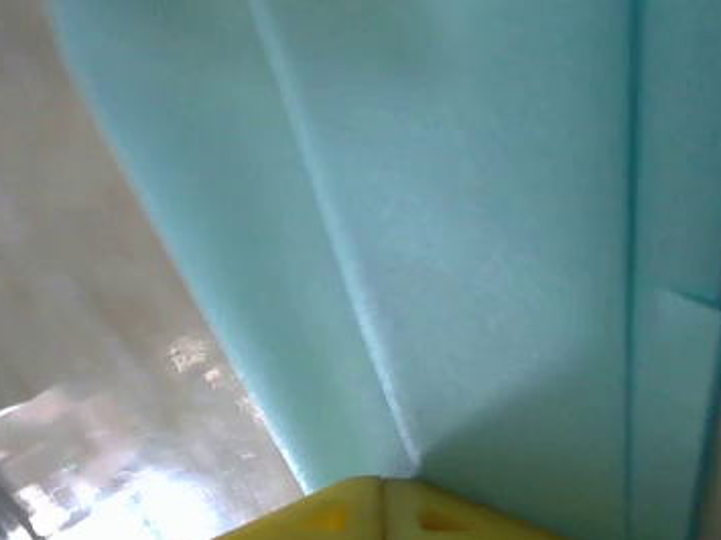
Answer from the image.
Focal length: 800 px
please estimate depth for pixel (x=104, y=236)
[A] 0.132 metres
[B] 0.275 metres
A
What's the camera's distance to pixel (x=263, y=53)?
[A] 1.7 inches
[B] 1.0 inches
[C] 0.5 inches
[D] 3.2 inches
D
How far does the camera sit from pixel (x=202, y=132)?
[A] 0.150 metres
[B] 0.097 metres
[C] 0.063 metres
B
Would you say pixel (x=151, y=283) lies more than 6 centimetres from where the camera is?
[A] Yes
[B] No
A
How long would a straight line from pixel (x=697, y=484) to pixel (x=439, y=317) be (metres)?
0.026 metres
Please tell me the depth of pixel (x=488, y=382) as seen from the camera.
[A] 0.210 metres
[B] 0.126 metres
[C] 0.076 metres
C
